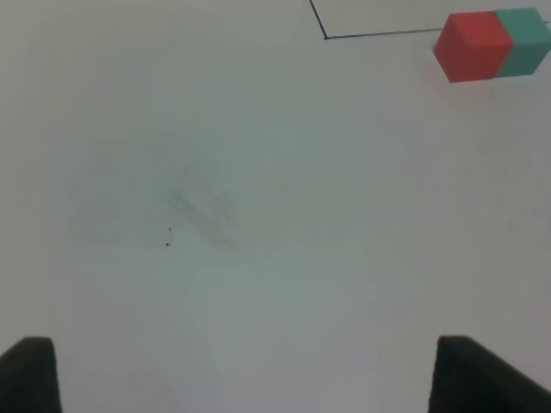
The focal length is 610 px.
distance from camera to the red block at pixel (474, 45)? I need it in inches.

18.7 inches

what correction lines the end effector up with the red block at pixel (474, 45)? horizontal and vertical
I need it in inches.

7.2 inches right, 0.2 inches up

